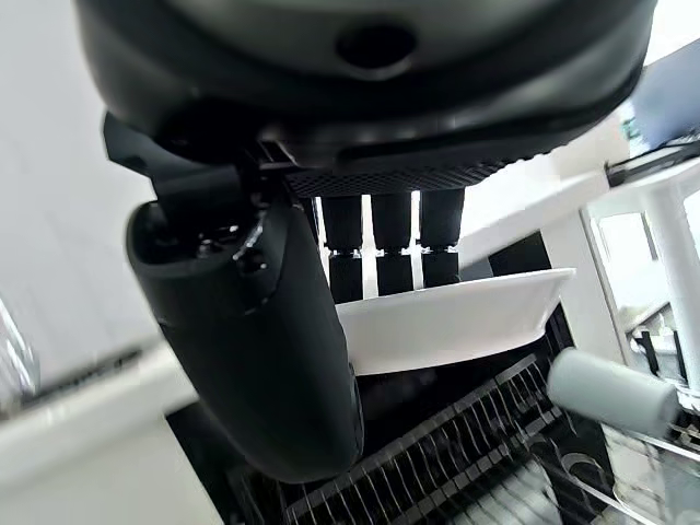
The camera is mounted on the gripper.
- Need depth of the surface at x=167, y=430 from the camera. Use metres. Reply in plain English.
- The surface at x=167, y=430 has a depth from the camera of 0.339m.
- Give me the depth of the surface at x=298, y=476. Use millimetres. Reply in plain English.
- The z-distance from the camera to the surface at x=298, y=476 is 81mm.
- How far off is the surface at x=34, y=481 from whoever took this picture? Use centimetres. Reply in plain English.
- In this image, the depth of the surface at x=34, y=481 is roughly 28.2cm.
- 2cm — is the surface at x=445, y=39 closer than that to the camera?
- no
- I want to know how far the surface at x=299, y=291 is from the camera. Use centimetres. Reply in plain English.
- From where the picture was taken, the surface at x=299, y=291 is about 6.1cm away.
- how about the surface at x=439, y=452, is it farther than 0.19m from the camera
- yes
